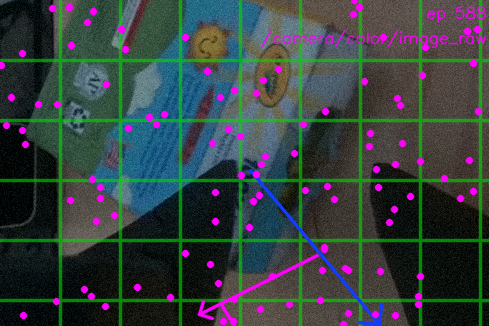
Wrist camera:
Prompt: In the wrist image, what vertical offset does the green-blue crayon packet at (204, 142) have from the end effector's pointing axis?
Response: 0.008 m up.

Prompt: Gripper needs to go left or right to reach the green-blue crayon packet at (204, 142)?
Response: Left.

